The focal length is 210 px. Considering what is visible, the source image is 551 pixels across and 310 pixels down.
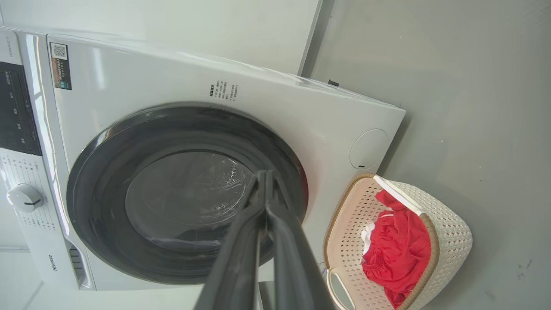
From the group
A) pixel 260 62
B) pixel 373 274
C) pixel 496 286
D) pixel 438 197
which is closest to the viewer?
pixel 496 286

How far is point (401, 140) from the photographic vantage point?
551 mm

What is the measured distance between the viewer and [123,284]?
0.556 metres

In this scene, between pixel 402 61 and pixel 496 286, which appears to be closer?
pixel 496 286

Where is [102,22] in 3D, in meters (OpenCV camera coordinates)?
(-0.659, -0.568, 0.740)

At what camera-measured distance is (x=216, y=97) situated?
1.268ft

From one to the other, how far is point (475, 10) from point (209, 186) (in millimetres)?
681

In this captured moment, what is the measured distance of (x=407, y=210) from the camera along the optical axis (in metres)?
0.462

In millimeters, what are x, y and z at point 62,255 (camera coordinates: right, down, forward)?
(-517, 197, 476)

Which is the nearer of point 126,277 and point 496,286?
point 496,286

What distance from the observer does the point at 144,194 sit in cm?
46.1

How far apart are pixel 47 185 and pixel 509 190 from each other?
2.831ft

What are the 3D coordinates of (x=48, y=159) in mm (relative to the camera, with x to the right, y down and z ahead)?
(-440, -27, 380)

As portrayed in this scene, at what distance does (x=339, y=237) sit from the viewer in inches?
22.50

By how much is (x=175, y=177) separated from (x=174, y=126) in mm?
147

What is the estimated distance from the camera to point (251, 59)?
928mm

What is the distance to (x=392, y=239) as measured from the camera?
47.1 cm

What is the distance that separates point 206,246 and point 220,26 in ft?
2.745

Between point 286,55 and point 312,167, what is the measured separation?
2.245 feet

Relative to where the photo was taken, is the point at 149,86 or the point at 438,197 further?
the point at 438,197

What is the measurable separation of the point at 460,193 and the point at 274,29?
89.3cm

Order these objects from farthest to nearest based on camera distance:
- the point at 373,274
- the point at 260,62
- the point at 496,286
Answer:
the point at 260,62
the point at 373,274
the point at 496,286

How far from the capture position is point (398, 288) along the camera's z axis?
47.0cm
